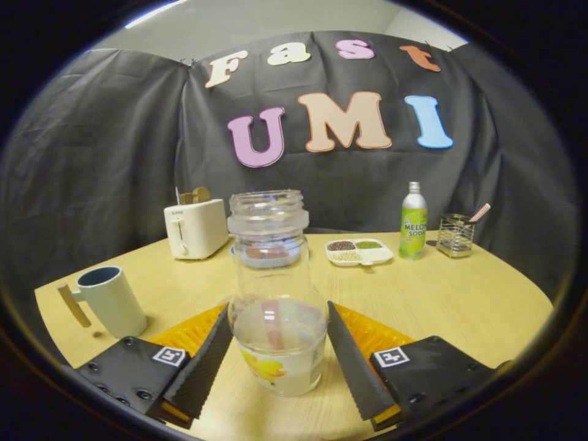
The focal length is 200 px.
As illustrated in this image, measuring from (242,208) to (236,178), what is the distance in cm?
90.5

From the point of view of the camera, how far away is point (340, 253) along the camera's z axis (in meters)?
0.449

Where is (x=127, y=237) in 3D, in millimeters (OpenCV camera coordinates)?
(-784, 85, 705)

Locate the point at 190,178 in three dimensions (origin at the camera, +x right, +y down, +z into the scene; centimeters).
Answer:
(-59.2, -28.4, 103.0)

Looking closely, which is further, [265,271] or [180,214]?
[180,214]

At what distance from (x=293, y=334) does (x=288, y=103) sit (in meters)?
0.962

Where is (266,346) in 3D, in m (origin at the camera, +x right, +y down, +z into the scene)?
(-0.015, 0.081, 0.091)

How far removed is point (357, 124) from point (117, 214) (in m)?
1.144

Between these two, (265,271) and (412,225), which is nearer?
(265,271)

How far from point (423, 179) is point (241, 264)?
79.7 cm

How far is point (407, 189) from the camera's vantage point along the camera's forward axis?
0.682m

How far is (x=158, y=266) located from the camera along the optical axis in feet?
1.478

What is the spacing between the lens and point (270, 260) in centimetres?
9.3

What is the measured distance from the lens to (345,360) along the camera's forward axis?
0.079 metres

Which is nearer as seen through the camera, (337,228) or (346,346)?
(346,346)

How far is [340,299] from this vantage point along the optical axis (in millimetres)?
290

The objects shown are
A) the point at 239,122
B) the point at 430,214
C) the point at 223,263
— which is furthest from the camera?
the point at 239,122

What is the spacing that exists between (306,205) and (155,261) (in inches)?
24.25

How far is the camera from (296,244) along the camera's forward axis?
0.318ft

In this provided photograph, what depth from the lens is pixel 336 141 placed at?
0.738 meters

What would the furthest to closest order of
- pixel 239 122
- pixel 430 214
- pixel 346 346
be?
pixel 239 122, pixel 430 214, pixel 346 346

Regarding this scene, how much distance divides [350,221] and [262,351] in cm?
73.7

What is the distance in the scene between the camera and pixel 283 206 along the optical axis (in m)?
0.093
